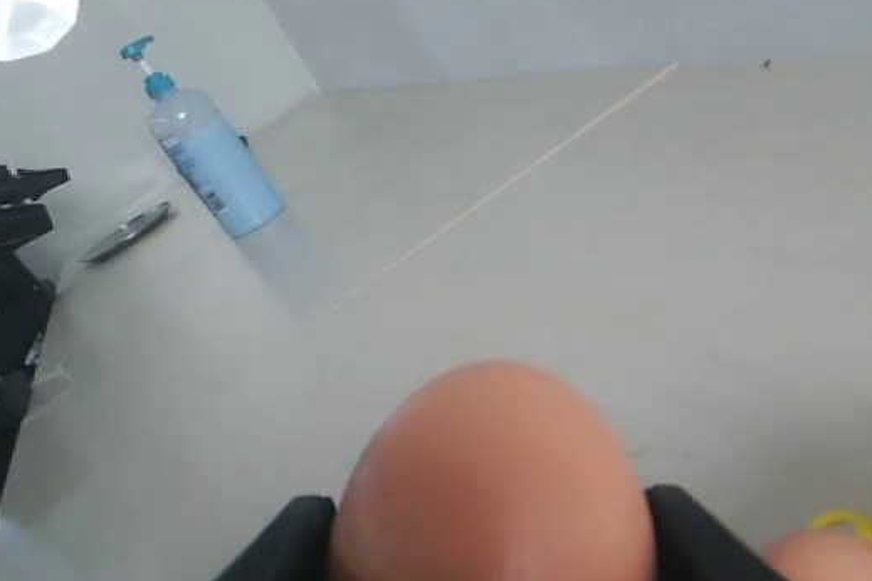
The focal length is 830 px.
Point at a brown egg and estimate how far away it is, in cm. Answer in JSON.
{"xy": [491, 563], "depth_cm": 8.7}
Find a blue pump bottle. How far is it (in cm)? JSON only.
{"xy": [209, 163], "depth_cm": 105.2}
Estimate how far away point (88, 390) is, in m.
0.844
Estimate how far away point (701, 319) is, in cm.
40.0
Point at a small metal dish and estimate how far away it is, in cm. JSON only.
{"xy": [126, 234], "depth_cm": 157.6}
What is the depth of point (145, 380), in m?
0.776
